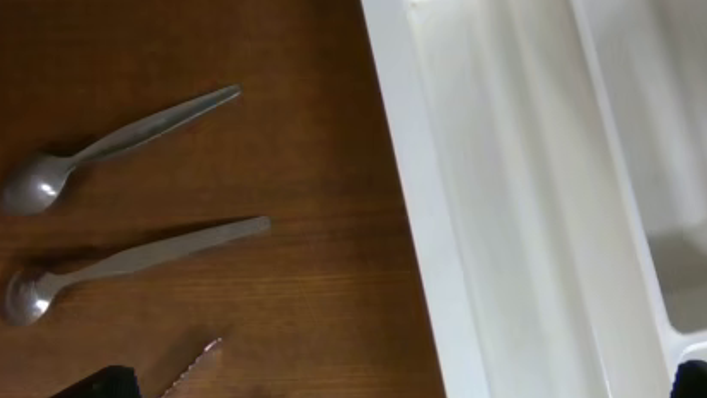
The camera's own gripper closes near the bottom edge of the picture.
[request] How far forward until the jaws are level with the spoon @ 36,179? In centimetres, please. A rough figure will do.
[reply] Roughly 17 cm
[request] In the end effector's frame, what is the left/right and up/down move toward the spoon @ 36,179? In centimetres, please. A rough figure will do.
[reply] 18 cm to the left, 4 cm down
